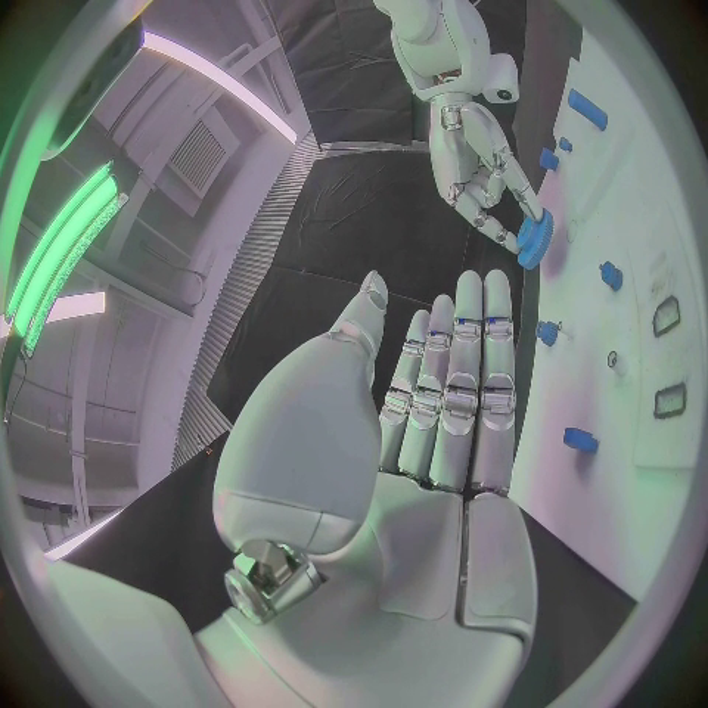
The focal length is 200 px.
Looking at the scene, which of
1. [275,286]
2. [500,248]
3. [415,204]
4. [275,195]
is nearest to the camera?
[500,248]

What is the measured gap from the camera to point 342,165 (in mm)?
1011

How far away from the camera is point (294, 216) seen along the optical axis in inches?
41.95

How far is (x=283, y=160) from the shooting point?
4.336 ft

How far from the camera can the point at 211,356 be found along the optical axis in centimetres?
114.7

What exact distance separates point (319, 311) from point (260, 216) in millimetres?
969

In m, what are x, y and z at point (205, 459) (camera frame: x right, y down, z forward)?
(-0.738, 0.398, 0.764)

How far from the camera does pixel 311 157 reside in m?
1.168

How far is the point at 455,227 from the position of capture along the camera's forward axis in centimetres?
70.6

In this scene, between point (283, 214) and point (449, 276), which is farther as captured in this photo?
point (283, 214)

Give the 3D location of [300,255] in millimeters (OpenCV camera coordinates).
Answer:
(-297, -426, 971)

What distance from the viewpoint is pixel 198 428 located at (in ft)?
3.540

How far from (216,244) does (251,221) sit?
0.362m

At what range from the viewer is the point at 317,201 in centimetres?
101.5

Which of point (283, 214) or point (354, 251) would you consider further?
point (283, 214)

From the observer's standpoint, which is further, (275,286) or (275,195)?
(275,195)

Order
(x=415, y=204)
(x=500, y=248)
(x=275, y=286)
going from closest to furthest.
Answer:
1. (x=500, y=248)
2. (x=415, y=204)
3. (x=275, y=286)

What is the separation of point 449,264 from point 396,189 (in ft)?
1.436

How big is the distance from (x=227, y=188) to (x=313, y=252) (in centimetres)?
130.3

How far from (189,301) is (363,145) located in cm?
166.0

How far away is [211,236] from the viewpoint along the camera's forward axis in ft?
4.365

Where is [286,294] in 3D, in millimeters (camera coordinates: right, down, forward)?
(-352, -255, 951)

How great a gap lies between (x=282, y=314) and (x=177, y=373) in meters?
1.218
